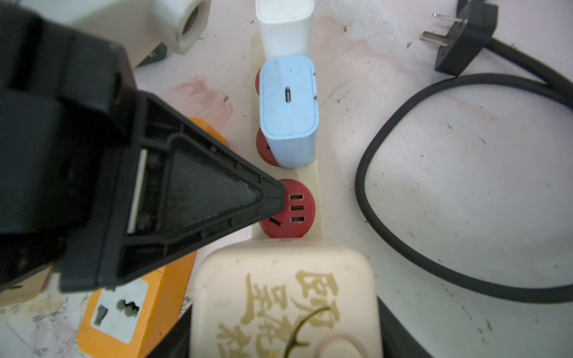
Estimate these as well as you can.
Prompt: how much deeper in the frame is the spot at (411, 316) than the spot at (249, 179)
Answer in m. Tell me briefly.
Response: 0.026m farther.

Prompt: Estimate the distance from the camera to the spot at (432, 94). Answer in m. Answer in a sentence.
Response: I'd estimate 0.156m.

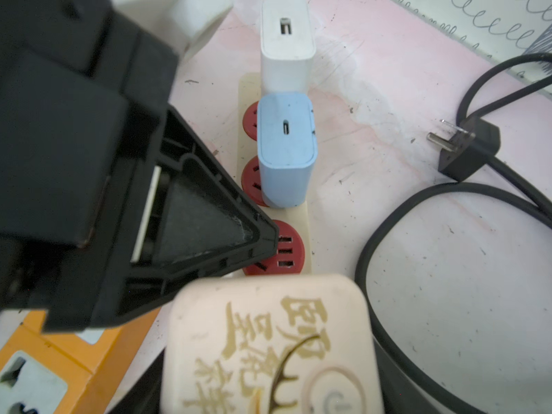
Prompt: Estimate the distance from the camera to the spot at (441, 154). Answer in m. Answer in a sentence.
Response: I'd estimate 0.198m.

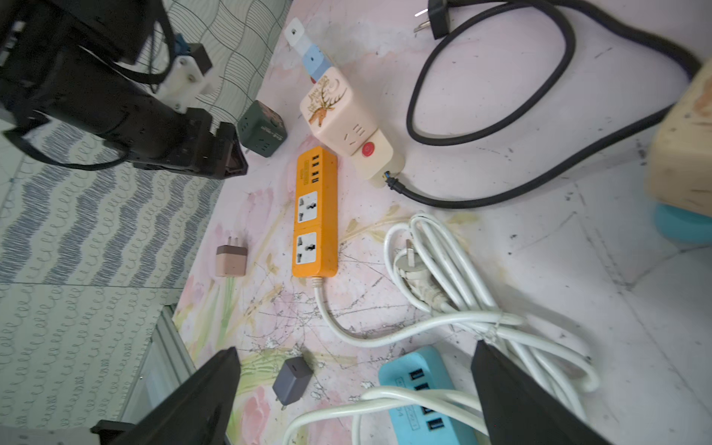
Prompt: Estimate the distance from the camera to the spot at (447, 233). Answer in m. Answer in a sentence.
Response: I'd estimate 0.205m.

